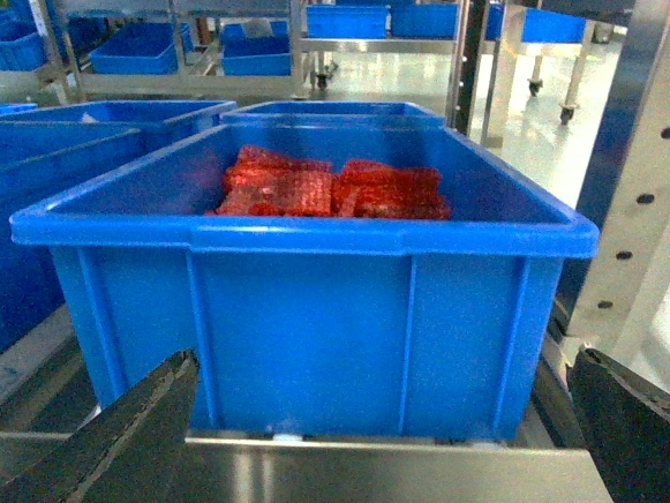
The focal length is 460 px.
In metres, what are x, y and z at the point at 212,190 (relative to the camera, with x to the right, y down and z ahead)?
(-0.160, -0.079, 0.606)

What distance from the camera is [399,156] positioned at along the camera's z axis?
0.713m

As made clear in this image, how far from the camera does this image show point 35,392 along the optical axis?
37.2cm

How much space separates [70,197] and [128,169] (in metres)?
0.089

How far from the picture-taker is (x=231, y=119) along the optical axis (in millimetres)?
712

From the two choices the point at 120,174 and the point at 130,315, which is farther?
the point at 120,174

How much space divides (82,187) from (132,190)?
5.8 centimetres

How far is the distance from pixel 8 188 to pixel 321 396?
34.4 centimetres

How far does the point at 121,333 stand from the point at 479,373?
23.8cm

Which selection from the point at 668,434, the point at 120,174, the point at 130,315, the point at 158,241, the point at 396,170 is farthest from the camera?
the point at 396,170

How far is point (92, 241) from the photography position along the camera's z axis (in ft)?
0.864

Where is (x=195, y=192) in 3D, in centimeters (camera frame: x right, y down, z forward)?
(-16.4, -7.0, 54.5)

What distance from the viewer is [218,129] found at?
645 mm

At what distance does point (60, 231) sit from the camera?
0.862 feet

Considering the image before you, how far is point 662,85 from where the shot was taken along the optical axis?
300 millimetres

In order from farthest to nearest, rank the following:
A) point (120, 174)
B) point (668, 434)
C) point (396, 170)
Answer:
1. point (396, 170)
2. point (120, 174)
3. point (668, 434)

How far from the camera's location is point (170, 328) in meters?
0.297

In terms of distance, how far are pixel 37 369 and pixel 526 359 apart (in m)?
0.381

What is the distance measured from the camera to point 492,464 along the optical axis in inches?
11.80

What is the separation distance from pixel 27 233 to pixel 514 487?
13.61 inches

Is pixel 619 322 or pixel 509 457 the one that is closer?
pixel 509 457

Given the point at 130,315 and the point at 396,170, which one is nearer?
the point at 130,315

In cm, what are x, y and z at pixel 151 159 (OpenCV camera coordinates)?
(-17.1, -8.6, 43.1)
